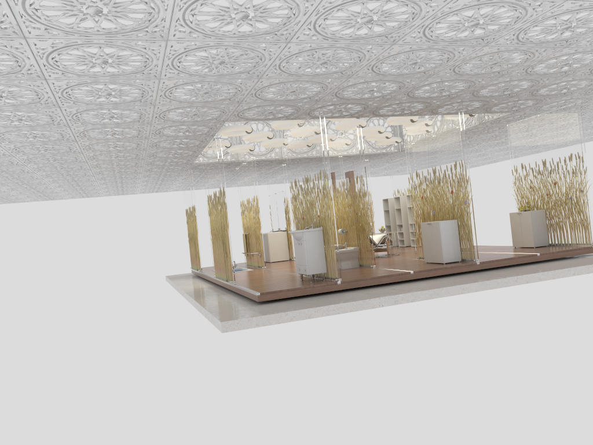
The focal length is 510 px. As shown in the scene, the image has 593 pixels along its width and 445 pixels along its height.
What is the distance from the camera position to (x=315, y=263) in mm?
7976

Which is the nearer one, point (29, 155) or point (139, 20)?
point (139, 20)

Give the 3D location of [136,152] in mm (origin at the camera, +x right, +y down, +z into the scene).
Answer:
(-3397, -1480, 10895)

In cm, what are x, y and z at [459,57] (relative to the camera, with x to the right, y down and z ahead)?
(206, -209, 649)

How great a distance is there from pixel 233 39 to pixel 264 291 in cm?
368

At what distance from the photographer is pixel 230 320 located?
623cm

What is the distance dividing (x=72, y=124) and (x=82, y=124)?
165 mm

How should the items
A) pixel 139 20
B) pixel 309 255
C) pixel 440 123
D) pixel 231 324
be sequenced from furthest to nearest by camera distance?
1. pixel 440 123
2. pixel 309 255
3. pixel 231 324
4. pixel 139 20

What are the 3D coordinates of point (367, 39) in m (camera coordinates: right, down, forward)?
(0.76, -1.96, 5.50)

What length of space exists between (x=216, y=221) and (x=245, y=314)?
3.66 meters

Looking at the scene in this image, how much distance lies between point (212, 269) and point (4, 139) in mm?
6238

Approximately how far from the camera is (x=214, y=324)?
6.67 meters

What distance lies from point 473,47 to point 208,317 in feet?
16.1

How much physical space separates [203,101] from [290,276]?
3569 millimetres

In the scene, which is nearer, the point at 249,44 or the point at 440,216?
the point at 249,44

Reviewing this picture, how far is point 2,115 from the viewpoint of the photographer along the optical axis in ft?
22.9

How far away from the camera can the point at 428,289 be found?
7.11 m

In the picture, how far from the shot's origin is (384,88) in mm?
7643

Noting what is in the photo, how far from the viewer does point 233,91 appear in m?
6.98

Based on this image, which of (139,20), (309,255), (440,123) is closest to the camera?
(139,20)

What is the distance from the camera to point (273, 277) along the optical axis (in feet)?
30.9

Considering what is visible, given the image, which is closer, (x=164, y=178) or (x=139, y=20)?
(x=139, y=20)

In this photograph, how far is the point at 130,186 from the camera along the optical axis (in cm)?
1697
